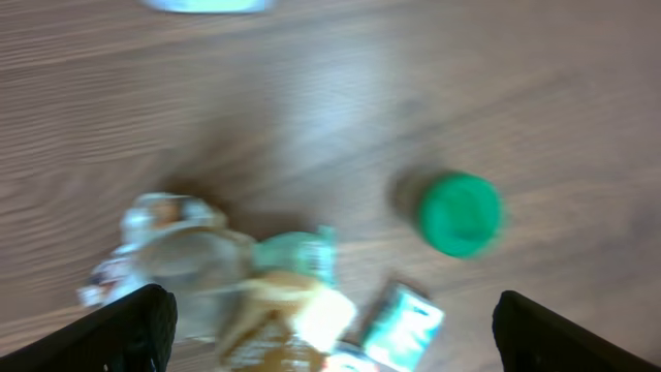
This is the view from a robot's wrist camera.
Width of the green disc please. (Unit: cm) Round it. Just the number.
Answer:
7
